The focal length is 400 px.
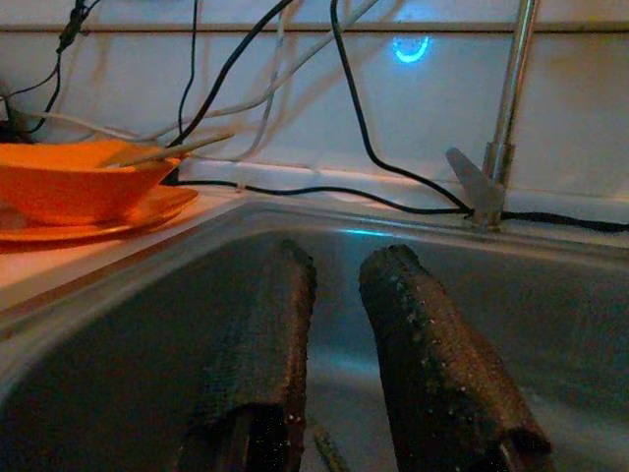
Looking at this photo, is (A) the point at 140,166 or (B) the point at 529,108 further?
(B) the point at 529,108

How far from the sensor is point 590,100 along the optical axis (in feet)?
1.244

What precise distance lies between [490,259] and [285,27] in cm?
33.0

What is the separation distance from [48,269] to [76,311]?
2.66 inches

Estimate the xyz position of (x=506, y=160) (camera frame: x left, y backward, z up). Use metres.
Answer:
(-0.187, -0.382, 0.069)

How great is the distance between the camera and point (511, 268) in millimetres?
351

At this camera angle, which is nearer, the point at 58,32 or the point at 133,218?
the point at 133,218

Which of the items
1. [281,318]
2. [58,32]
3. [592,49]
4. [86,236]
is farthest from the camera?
[58,32]

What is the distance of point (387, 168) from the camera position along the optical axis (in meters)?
0.403

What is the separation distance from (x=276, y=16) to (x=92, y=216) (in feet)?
0.945

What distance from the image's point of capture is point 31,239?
28.3 centimetres

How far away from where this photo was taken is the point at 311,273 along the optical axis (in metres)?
0.094

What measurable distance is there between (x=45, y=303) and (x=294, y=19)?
14.74 inches

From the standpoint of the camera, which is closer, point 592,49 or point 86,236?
point 86,236

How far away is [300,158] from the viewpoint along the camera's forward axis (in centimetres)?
48.6

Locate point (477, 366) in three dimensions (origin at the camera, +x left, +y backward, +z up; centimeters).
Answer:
(-2.5, -6.1, -2.1)

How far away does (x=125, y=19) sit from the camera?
50.0cm

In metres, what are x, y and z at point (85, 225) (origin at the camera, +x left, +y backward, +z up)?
(0.197, -0.340, 0.005)

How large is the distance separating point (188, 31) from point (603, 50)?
44.8 cm

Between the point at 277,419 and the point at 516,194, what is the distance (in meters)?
0.428

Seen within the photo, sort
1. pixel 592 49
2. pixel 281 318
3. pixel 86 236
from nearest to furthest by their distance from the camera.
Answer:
pixel 281 318, pixel 86 236, pixel 592 49

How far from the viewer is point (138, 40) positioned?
0.513 m

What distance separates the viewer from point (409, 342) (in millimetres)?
70
